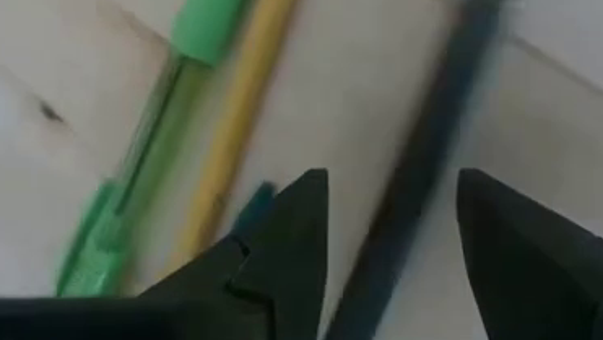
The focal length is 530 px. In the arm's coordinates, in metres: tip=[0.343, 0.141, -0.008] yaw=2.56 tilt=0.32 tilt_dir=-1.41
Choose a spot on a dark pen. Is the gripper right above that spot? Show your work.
Dark pen: pixel (416, 170)
Where the gripper would land: (399, 182)
Gap right in the image ≈ 0.003 m
Gap up in the image ≈ 0.002 m
Image right, in the arm's axes = (cos(yaw), sin(yaw)) = (cos(2.56), sin(2.56)) = (-0.836, 0.549)
Image up, in the arm's axes = (-sin(yaw), cos(yaw)) = (-0.549, -0.836)
Move = gap right * image right + gap up * image up = 0.003 * (-0.836, 0.549) + 0.002 * (-0.549, -0.836) = (-0.004, 0.000) m
Target = tip + move = (0.343, 0.141) + (-0.004, 0.000) = (0.339, 0.141) m
Length of the move = sqrt((-0.004)^2 + 0.000^2) = 0.004 m
Lined up (within 0.02 m)? 0.004 < 0.02, so yes
